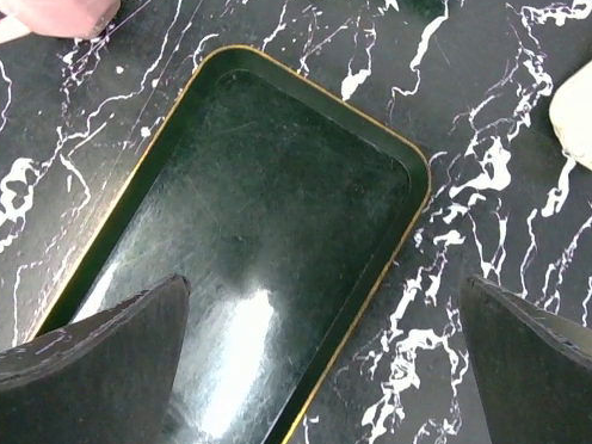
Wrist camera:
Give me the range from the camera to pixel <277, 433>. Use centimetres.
Pixel <277, 433> sits about 32.8 centimetres away.

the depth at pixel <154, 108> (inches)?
Somewhere near 13.6 inches.

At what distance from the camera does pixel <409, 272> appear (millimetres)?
About 342 millimetres from the camera.

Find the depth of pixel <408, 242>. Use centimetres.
34.3 centimetres from the camera.

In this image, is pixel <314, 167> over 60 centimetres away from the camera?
nope

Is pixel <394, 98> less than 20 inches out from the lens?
yep

